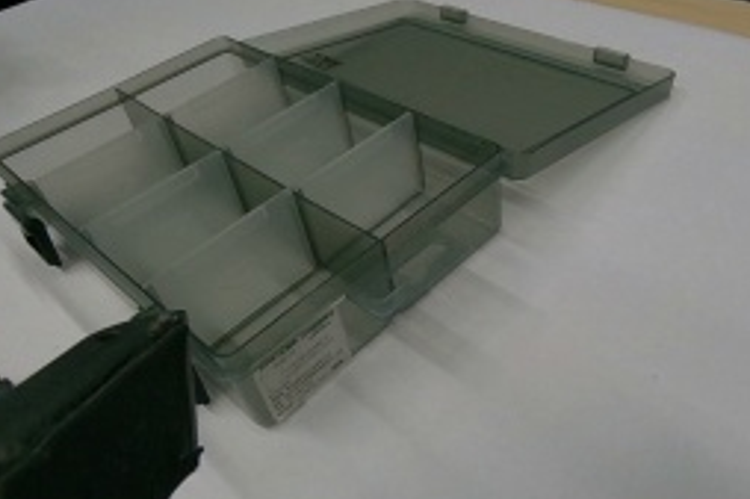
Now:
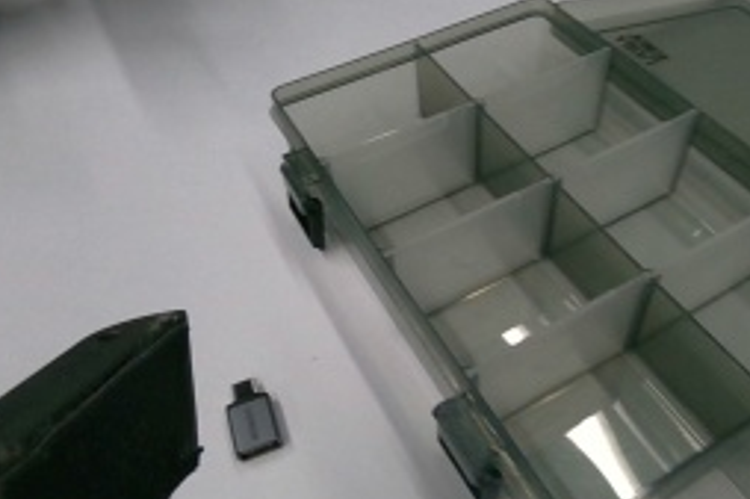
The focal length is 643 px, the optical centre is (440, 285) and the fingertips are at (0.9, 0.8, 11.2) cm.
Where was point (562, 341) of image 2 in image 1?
[236, 256]
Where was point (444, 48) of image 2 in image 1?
[147, 90]
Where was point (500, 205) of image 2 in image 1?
[180, 176]
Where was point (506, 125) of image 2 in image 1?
[187, 125]
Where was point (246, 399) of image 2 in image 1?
out of view
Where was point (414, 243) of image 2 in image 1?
[105, 218]
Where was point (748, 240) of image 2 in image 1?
[386, 160]
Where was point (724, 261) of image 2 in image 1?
[372, 180]
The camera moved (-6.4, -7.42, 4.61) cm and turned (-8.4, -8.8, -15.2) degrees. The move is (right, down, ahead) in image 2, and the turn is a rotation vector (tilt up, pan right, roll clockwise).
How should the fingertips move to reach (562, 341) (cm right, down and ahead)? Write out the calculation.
In image 1: (236, 256)
Lens distortion: small
Corrected for the turn = (236, 256) rotated by (8.4, 8.8, 15.2) degrees = (363, 124)
Shift in y = 124 - 341 = -217 px
Pixels from centre = 124 - 285 = -161 px
Depth = (focal length × move down - pixels from centre × move ahead) / shift = (643 × (-7.42) - (-161) × 4.61) / (-217) = (-4771.06 - (-742.21)) / (-217) = -4028.85 / (-217) = 18.6 cm
Right of the camera = (x - centre x) × depth / focal length = (562 - 440) × 18.6 / 643 = 3.5 cm
Down from the camera = (y - centre y) × depth / focal length = (341 - 285) × 18.6 / 643 = 1.6 cm
Offset = (right, down, depth) - fingertips = (3.5, 1.6, 18.6) - (0.9, 0.8, 11.2) = (2.6, 0.8, 7.4) cm
Would closing now pinch that exact spot? no
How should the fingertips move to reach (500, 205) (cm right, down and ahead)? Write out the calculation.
In image 1: (180, 176)
Lens distortion: small
Corrected for the turn = (180, 176) rotated by (8.4, 8.8, 15.2) degrees = (329, 32)
Shift in y = 32 - 205 = -173 px
Pixels from centre = 32 - 285 = -253 px
Depth = (focal length × move down - pixels from centre × move ahead) / shift = (643 × (-7.42) - (-253) × 4.61) / (-173) = (-4771.06 - (-1166.33)) / (-173) = -3604.73 / (-173) = 20.8 cm
Right of the camera = (x - centre x) × depth / focal length = (500 - 440) × 20.8 / 643 = 1.9 cm
Down from the camera = (y - centre y) × depth / focal length = (205 - 285) × 20.8 / 643 = -2.6 cm
Offset = (right, down, depth) - fingertips = (1.9, -2.6, 20.8) - (0.9, 0.8, 11.2) = (1.0, -3.4, 9.6) cm
Would closing now pinch that exact spot? no
